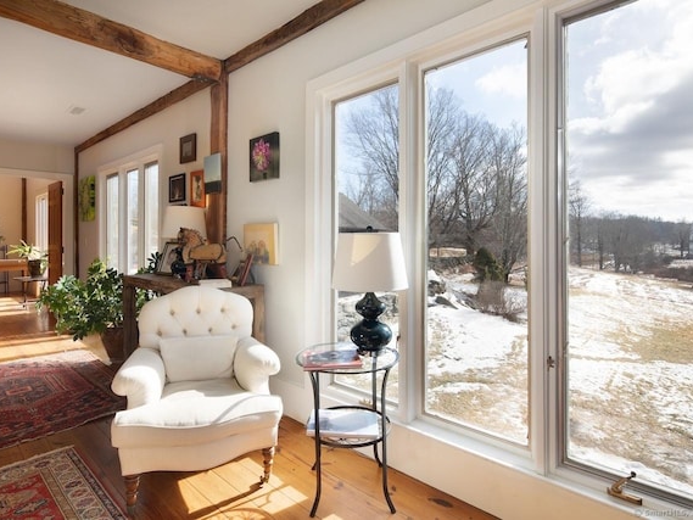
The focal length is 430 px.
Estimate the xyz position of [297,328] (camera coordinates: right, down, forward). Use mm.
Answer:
(-325, 454, 2897)

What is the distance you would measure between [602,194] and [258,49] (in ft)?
8.17

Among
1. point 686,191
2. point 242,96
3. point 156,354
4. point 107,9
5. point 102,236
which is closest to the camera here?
point 686,191

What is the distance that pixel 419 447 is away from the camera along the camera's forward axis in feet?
7.10

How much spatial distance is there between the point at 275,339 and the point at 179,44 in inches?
88.4

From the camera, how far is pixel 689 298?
5.10 ft

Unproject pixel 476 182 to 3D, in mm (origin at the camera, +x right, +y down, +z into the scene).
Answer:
(634, -379, 2116)

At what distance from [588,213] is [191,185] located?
330cm

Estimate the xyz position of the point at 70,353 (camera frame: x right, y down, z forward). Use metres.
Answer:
(-2.82, 0.96, 4.44)

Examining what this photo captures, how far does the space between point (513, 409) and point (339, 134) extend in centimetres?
185

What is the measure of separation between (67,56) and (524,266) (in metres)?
3.68

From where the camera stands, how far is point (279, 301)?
304 centimetres

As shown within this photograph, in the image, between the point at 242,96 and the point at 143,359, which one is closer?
the point at 143,359

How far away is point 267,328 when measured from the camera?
316cm

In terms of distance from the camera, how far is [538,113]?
180 centimetres

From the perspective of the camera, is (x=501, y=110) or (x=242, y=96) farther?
(x=242, y=96)

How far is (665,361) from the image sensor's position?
1.59m

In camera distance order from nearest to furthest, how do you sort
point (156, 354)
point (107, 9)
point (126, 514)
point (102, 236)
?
point (126, 514), point (156, 354), point (107, 9), point (102, 236)

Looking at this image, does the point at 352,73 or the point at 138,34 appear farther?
the point at 138,34

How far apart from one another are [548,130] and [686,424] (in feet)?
3.92

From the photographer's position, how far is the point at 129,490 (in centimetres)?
184

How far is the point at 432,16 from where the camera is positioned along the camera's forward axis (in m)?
2.13

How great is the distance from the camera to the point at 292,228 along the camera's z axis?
2.92 meters
